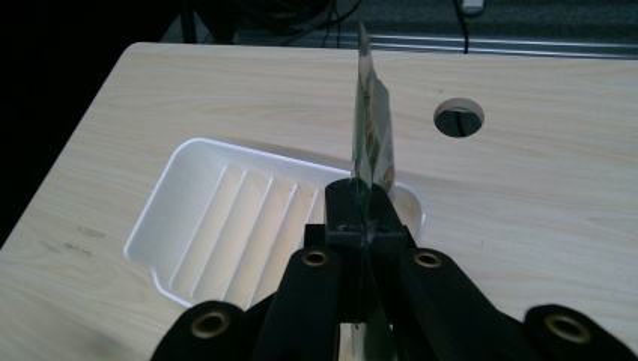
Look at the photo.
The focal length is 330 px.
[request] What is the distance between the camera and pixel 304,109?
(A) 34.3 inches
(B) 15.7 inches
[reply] B
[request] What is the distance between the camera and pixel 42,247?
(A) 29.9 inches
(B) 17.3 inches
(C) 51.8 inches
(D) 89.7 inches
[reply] B
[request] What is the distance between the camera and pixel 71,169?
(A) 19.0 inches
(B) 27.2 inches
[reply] A
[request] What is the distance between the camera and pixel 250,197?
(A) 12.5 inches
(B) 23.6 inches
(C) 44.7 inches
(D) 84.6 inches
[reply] A
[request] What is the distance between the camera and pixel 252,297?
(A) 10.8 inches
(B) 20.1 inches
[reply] A
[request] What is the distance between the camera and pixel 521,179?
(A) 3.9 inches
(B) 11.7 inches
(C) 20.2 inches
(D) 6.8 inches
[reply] B
